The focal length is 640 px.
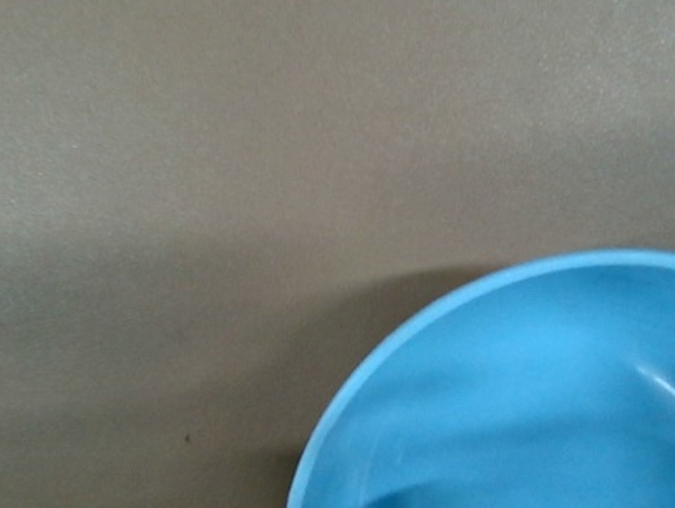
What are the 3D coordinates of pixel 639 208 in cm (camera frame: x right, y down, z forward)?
(8.4, -1.3, 17.6)

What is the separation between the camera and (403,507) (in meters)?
0.18

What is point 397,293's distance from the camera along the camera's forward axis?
182 millimetres

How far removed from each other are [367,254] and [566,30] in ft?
0.26

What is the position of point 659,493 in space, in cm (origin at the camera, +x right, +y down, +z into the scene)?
(9.3, 6.9, 17.6)

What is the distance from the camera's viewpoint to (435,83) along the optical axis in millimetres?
175

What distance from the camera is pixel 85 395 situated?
7.45 inches

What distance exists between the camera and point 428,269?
0.18 m

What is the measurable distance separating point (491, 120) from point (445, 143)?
0.01 meters

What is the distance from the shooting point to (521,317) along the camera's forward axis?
6.68 inches

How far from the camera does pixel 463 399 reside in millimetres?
176

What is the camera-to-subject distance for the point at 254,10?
175 millimetres

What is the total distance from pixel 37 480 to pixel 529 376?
15.0cm

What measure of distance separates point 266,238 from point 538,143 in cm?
7.9

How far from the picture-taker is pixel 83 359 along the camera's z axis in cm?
18.8

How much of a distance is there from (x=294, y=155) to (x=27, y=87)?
0.242ft

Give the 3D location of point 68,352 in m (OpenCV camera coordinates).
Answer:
(-0.078, 0.029, 0.188)

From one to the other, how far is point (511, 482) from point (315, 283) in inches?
3.18
